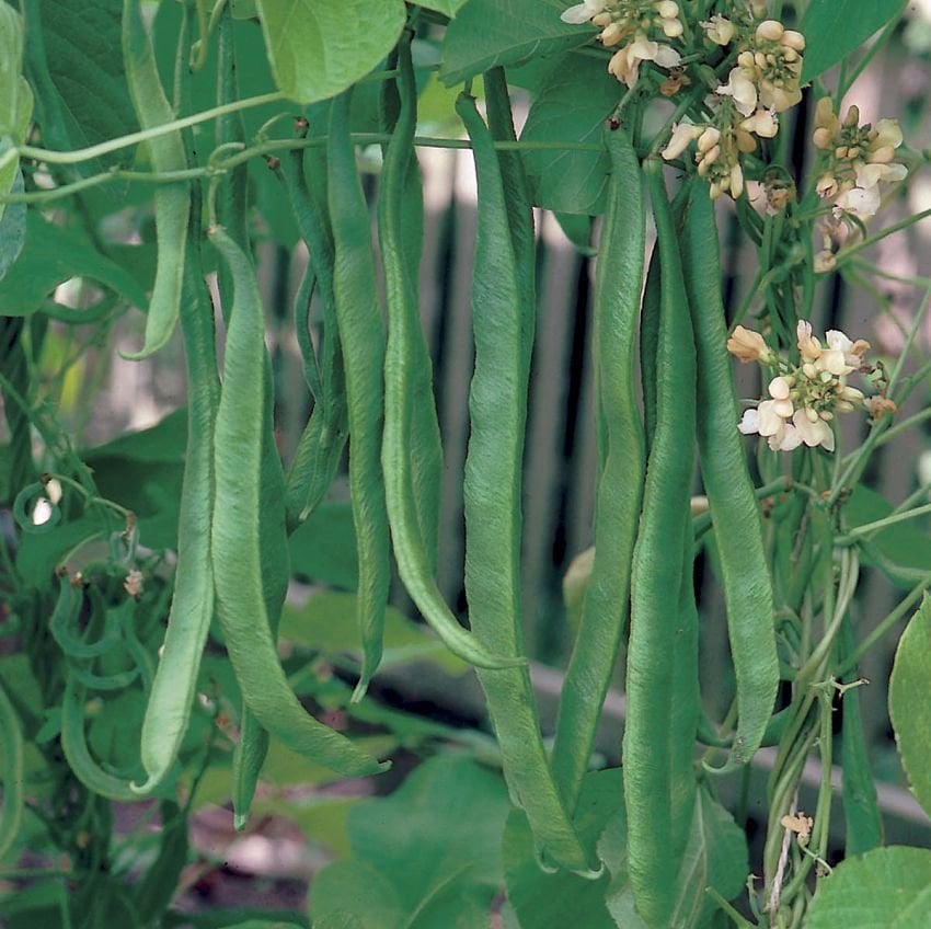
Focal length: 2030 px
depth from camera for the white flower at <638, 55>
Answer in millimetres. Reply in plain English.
Roughly 660 mm.
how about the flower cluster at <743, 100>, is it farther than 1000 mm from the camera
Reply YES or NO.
NO
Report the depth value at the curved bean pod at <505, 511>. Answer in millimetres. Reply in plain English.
Its depth is about 678 mm.
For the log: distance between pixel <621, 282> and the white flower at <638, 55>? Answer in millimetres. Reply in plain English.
approx 74 mm
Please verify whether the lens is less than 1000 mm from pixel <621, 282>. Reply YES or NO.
YES
